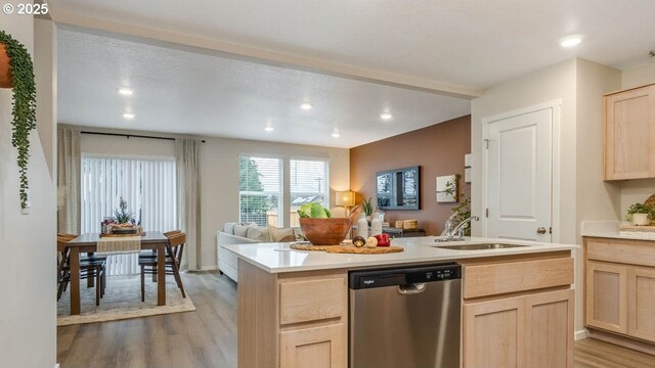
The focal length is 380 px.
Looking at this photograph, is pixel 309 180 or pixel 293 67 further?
pixel 309 180

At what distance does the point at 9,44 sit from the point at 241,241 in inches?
159

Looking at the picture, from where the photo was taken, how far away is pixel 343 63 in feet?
11.3

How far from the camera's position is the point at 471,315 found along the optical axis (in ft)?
6.68

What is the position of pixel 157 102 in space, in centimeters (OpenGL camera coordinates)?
(-211, 101, -474)

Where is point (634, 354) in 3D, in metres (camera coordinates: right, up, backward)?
(2.37, -1.32, -2.97)

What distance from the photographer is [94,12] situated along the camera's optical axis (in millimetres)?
2504

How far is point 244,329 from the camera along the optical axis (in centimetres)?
205

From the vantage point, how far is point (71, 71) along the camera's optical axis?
3576 mm

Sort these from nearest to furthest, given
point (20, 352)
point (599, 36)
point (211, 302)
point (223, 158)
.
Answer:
point (20, 352), point (599, 36), point (211, 302), point (223, 158)

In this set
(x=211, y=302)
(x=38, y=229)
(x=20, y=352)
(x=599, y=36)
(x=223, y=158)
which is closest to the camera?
(x=20, y=352)

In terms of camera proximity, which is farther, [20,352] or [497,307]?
[497,307]

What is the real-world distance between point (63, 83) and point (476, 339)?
14.4ft

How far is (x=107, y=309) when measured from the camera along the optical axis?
4262mm

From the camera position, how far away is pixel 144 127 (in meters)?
6.26

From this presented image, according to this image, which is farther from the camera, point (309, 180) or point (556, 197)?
point (309, 180)

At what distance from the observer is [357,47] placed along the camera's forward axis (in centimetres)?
309

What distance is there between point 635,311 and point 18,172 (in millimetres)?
4118

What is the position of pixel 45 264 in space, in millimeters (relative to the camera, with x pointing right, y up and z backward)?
(-1649, -470, -2242)

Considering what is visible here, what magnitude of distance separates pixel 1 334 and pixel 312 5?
226 centimetres

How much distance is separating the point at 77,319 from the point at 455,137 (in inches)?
204

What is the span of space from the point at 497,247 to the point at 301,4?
6.80 ft

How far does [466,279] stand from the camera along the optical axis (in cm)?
204
